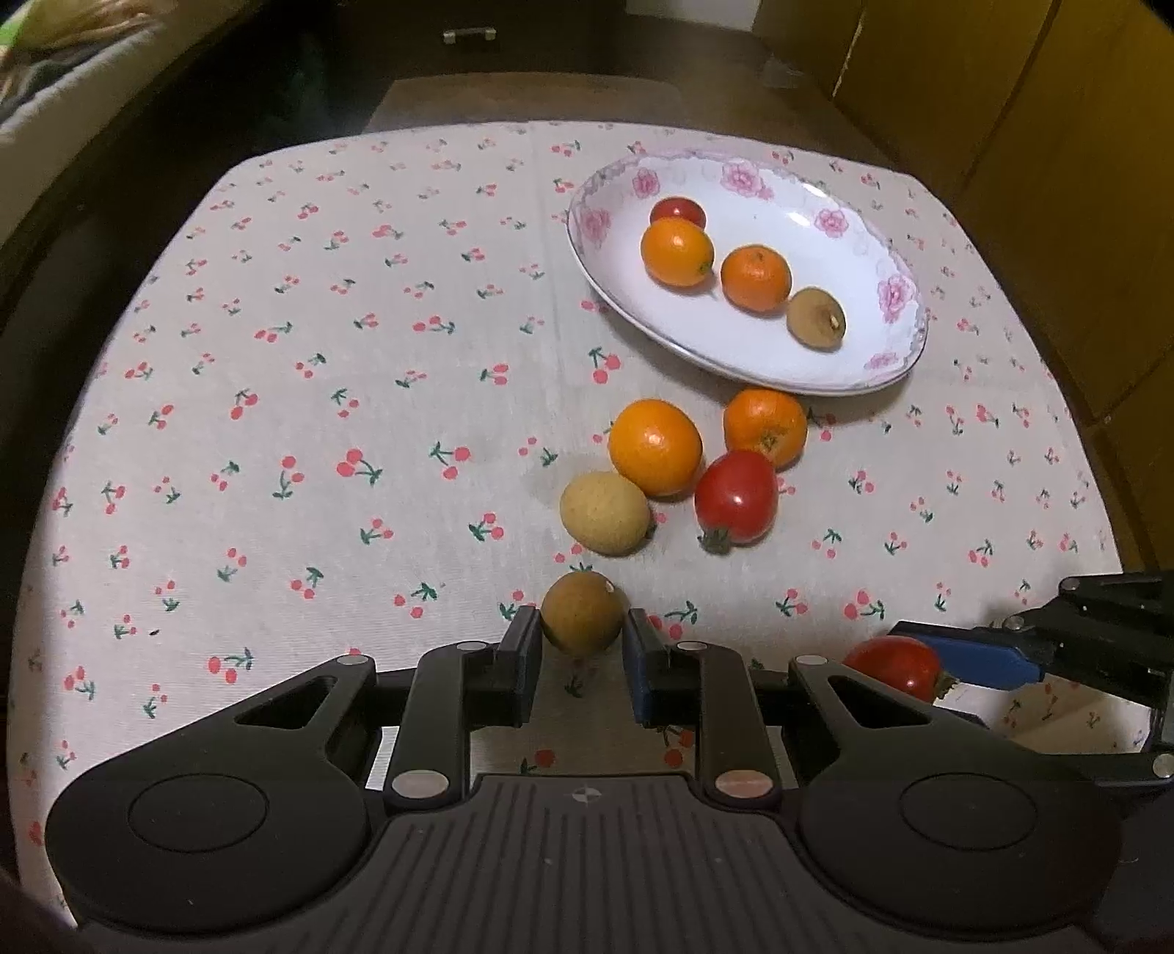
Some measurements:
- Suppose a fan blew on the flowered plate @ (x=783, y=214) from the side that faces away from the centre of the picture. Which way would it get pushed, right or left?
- left
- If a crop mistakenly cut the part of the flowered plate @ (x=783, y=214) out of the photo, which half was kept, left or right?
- left
